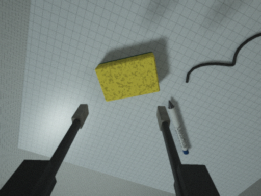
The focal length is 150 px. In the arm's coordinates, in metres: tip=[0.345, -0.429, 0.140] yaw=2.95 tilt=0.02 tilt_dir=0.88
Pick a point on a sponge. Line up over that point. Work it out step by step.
Sponge: at (128, 76)
Where the gripper would land: (126, 83)
Error right in the image ~ 0.003 m
Error up in the image ~ 0.010 m
Image right, in the arm's axes = (cos(yaw), sin(yaw)) = (cos(2.95), sin(2.95)) = (-0.982, 0.190)
Image up, in the arm's axes = (-sin(yaw), cos(yaw)) = (-0.190, -0.982)
Move = error right * image right + error up * image up = 0.003 * (-0.982, 0.190) + 0.010 * (-0.190, -0.982) = (-0.005, -0.009) m
New position = tip + move = (0.345, -0.429) + (-0.005, -0.009) = (0.340, -0.438) m
Distance to move = sqrt((-0.005)**2 + (-0.009)**2) = 0.010 m
Lined up to begin with (within 0.02 m)? 0.010 < 0.02, so yes
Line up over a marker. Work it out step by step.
Marker: at (178, 127)
Where the gripper would land: (126, 83)
Error right in the image ~ 0.098 m
Error up in the image ~ -0.094 m
Image right, in the arm's axes = (cos(yaw), sin(yaw)) = (cos(2.95), sin(2.95)) = (-0.982, 0.190)
Image up, in the arm's axes = (-sin(yaw), cos(yaw)) = (-0.190, -0.982)
Move = error right * image right + error up * image up = 0.098 * (-0.982, 0.190) + (-0.094) * (-0.190, -0.982) = (-0.078, 0.111) m
New position = tip + move = (0.345, -0.429) + (-0.078, 0.111) = (0.267, -0.318) m
Distance to move = sqrt((-0.078)**2 + 0.111**2) = 0.136 m
Lined up to begin with (within 0.02 m)? 0.136 >= 0.02, so no
